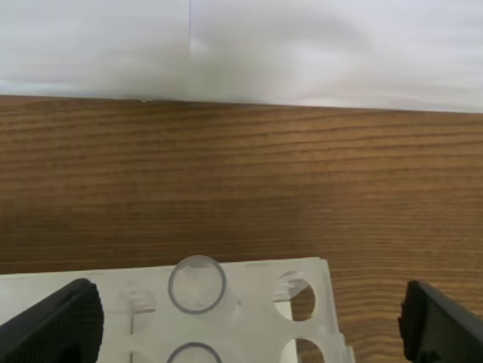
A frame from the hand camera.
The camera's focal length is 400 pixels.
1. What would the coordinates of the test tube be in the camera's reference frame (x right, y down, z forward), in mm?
(-20, 39, 151)
